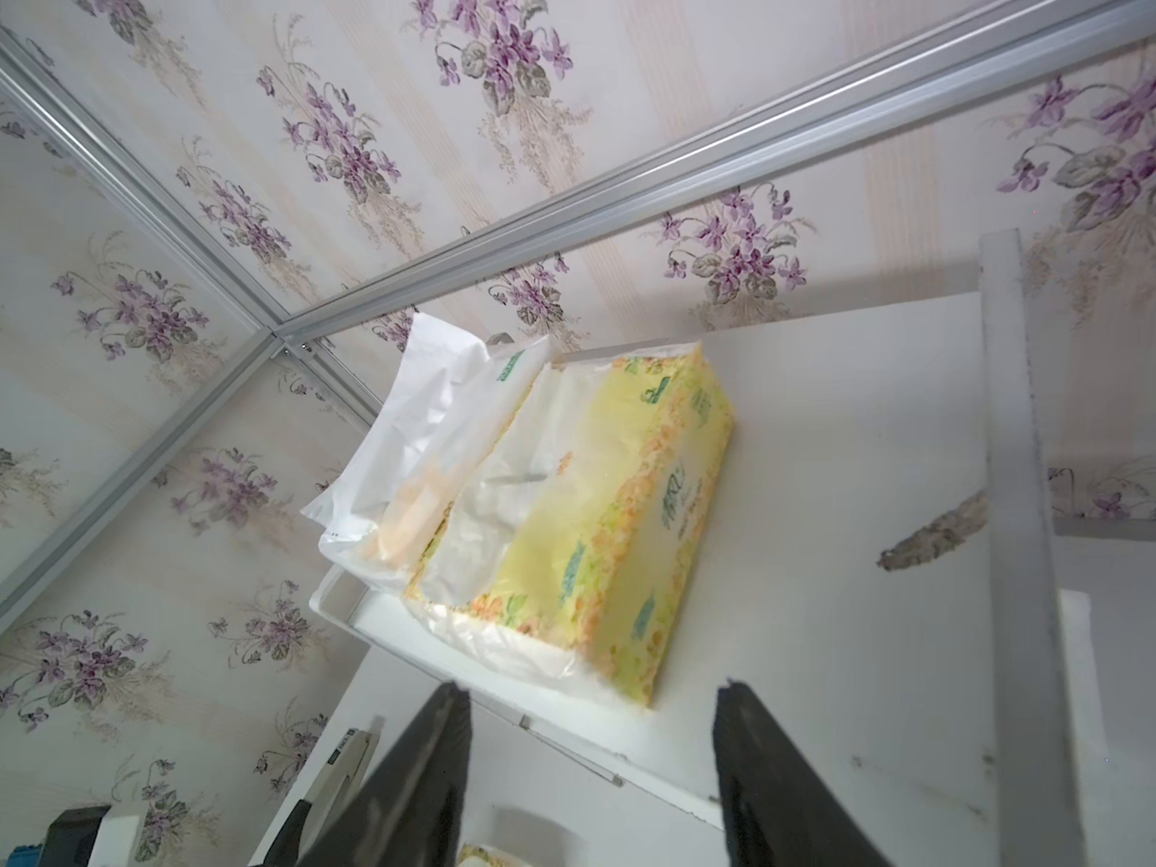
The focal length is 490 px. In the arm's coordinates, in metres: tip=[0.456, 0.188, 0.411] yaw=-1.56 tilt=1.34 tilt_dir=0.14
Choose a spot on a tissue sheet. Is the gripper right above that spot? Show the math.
Tissue sheet: at (551, 573)
Going straight down, the gripper lands at: (709, 805)
Gap right in the picture ≈ -0.028 m
Gap up in the picture ≈ 0.052 m
Picture right, in the arm's axes = (cos(yaw), sin(yaw)) = (cos(-1.56), sin(-1.56)) = (0.011, -1.000)
Picture up, in the arm's axes = (-sin(yaw), cos(yaw)) = (1.000, 0.011)
Move = gap right × picture right + gap up × picture up = -0.028 × (0.011, -1.000) + 0.052 × (1.000, 0.011) = (0.052, 0.029) m
Goal = tip + move = (0.456, 0.188) + (0.052, 0.029) = (0.508, 0.217) m
Length of the move = √(0.052² + 0.029²) = 0.060 m
Lined up (within 0.02 m)? 0.060 ≥ 0.02, so no
